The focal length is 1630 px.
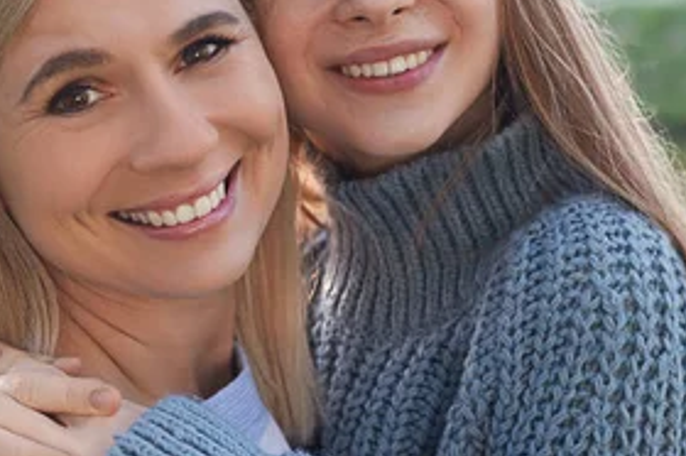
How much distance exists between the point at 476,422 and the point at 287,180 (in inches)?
19.6

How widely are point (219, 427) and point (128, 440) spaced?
0.37 feet

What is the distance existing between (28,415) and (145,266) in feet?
0.83

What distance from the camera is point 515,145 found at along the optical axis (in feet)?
7.09

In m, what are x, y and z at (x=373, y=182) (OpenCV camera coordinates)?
(0.04, -0.06, 2.27)

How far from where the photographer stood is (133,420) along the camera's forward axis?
5.90 feet

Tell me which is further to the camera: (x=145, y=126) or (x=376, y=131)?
(x=376, y=131)

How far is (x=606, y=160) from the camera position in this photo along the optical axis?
2098 millimetres

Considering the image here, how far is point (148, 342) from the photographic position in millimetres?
2062

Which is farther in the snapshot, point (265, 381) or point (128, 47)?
point (265, 381)

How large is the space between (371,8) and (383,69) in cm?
10

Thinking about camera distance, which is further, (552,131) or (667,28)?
(667,28)

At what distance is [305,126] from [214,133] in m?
0.37

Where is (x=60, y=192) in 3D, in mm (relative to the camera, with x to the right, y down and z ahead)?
(-324, -41, 1882)

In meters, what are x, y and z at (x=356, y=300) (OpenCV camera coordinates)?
(0.02, 0.10, 2.30)

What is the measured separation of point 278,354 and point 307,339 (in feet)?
0.42

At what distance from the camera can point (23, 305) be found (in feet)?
6.49

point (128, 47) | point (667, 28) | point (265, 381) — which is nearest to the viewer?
point (128, 47)

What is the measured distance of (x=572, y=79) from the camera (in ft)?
7.12

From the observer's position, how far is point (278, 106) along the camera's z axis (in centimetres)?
200

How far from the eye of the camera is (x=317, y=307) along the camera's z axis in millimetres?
2417

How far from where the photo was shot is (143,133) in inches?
72.9

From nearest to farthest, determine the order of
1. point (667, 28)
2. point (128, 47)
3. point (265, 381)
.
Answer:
point (128, 47), point (265, 381), point (667, 28)
